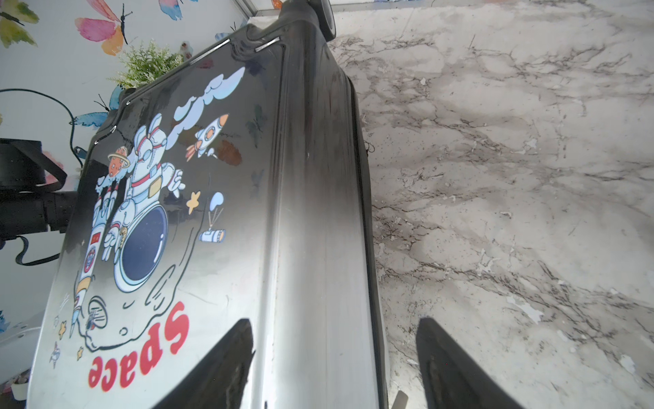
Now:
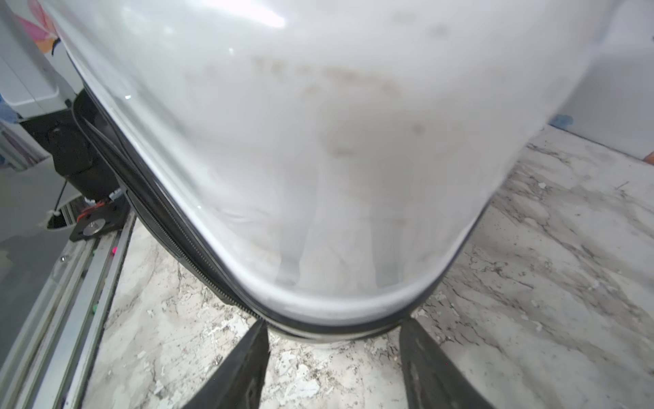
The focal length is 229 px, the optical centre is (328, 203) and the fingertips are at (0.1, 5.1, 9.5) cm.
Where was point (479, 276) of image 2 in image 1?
[412, 189]
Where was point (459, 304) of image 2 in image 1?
[409, 217]
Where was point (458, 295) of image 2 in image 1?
[406, 211]
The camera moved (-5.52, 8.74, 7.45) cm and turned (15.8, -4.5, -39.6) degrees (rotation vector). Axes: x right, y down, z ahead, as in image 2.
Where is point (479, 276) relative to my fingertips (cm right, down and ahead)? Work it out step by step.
Same point in image 1: (412, 189)
Lens distortion: small
With the camera's turn undone = (412, 189) rotated by (-15.8, 4.5, 39.6) degrees = (404, 318)
Disparity in x = 404 - 479 = -75 px
Pixels from centre = 404 - 328 = 76 px
Depth = (focal length * move right - pixels from centre * move ahead) / disparity = (229 * (-5.52) - 76 * 7.45) / (-75) = (-1264.08 - 566.2) / (-75) = -1830.28 / (-75) = 24.4 cm
Right of the camera ≈ 16.1 cm
Down from the camera ≈ 7.3 cm
Offset = (right, down, depth) - fingertips = (16.1, 7.3, 24.4) - (0.1, 5.1, 9.5) = (16.0, 2.2, 14.9) cm
Is that point where the fingertips would close? no
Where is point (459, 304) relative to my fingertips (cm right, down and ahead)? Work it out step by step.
Same point in image 1: (409, 217)
Lens distortion: small
With the camera's turn undone = (409, 217) rotated by (-15.8, 4.5, 39.6) degrees = (383, 342)
Disparity in x = 383 - 459 = -76 px
Pixels from centre = 383 - 328 = 55 px
Depth = (focal length * move right - pixels from centre * move ahead) / disparity = (229 * (-5.52) - 55 * 7.45) / (-76) = (-1264.08 - 409.75) / (-76) = -1673.83 / (-76) = 22.0 cm
Right of the camera ≈ 12.6 cm
Down from the camera ≈ 9.1 cm
Offset = (right, down, depth) - fingertips = (12.6, 9.1, 22.0) - (0.1, 5.1, 9.5) = (12.5, 4.0, 12.5) cm
Is that point where the fingertips would close? no
